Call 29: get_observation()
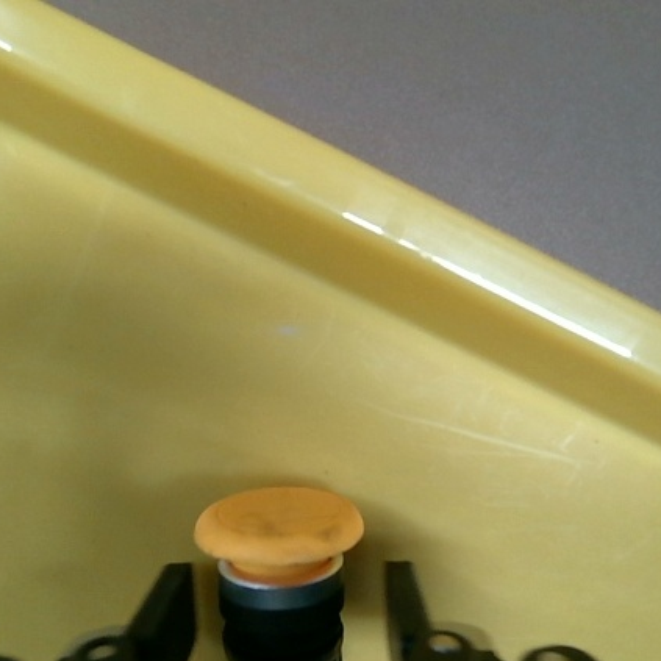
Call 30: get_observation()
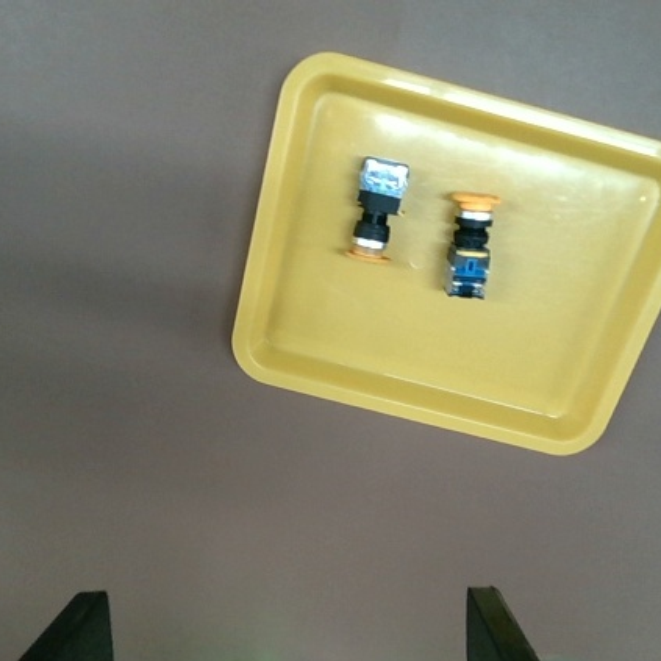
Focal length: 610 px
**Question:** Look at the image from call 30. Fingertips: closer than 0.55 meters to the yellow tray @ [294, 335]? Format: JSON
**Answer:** {"value": true}

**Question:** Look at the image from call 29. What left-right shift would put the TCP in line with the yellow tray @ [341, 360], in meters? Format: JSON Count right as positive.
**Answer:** {"right_m": 0.014}

